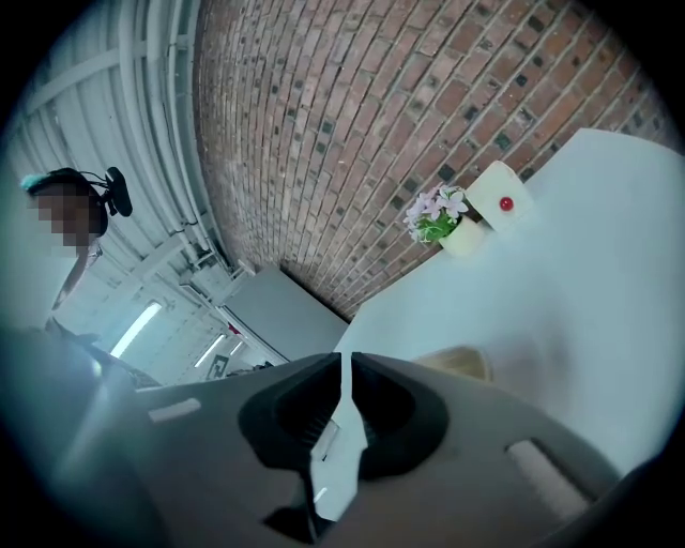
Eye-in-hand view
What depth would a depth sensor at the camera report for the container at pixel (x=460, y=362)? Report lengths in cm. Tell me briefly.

About 15.8 cm.

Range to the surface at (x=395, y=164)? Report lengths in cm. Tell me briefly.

Maybe 41.1 cm.

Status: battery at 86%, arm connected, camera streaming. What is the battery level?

The battery is at 86%.

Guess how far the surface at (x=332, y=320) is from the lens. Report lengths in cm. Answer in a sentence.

The surface at (x=332, y=320) sits about 115.8 cm away.

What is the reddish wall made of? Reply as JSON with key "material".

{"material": "brick"}

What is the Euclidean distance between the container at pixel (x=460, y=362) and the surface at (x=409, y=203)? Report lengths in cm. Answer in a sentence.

My estimate is 46.8 cm.

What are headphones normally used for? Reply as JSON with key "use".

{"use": "listening to audio"}

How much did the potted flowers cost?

I can't tell the price of the potted flowers from a photo.

